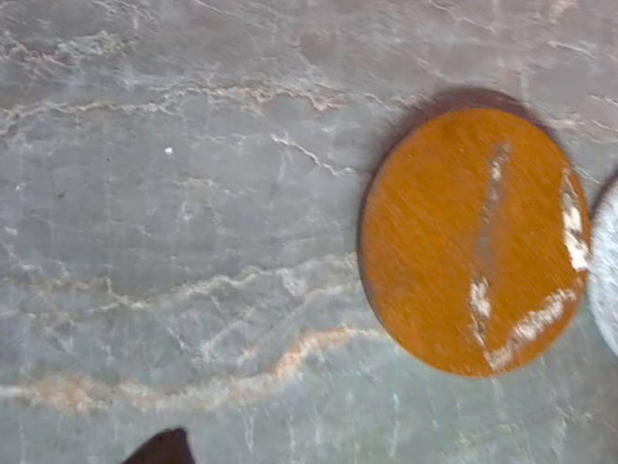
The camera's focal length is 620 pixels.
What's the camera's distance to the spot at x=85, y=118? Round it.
I'd estimate 27 cm.
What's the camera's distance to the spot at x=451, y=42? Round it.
I'd estimate 28 cm.
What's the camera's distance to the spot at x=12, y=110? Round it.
I'd estimate 26 cm.
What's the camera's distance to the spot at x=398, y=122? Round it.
I'd estimate 28 cm.
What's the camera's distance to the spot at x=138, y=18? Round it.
I'd estimate 27 cm.
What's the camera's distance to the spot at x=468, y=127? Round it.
I'd estimate 27 cm.
